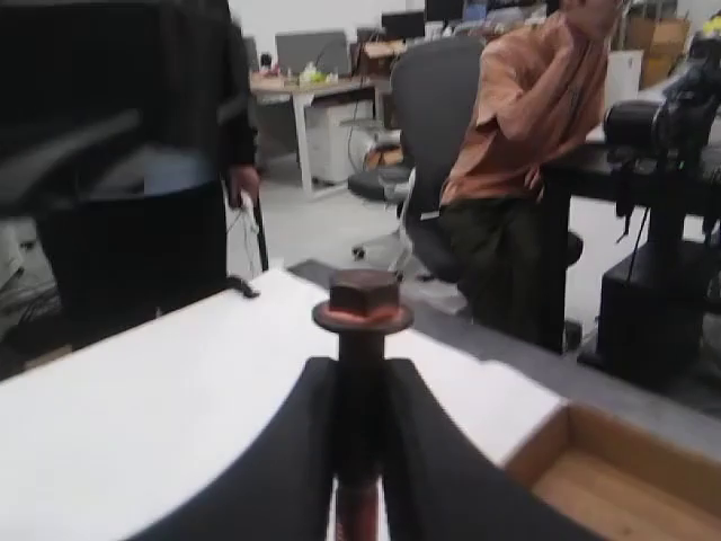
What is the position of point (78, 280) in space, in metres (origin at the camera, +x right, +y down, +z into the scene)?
(-0.539, 0.066, 1.057)

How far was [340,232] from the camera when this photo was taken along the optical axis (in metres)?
3.08

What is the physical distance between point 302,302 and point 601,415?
44.3cm

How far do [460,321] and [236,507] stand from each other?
2.198 feet

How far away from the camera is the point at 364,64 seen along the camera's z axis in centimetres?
354.4

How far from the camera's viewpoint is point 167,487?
1.610 ft

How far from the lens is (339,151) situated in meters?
3.69

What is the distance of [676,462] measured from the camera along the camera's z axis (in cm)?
42.8

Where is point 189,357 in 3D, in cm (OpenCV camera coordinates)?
(-21.4, 13.9, 68.9)

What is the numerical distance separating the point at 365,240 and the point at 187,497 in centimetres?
248.5

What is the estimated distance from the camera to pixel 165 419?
57.9cm

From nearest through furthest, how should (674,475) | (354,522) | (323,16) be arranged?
(354,522)
(674,475)
(323,16)

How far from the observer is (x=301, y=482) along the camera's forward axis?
7.2 cm

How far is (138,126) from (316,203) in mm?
3496

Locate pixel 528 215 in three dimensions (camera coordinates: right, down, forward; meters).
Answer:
(0.473, -0.084, 1.579)

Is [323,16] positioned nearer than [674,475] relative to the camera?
No

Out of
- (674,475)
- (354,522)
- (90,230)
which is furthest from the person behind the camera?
(90,230)

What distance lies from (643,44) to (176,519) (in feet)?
17.66

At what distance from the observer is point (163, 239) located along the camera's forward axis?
1110mm

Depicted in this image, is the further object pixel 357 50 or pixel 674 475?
pixel 357 50

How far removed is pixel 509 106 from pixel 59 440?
1307mm

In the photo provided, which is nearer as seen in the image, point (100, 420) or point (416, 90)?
point (100, 420)

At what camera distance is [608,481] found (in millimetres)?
455
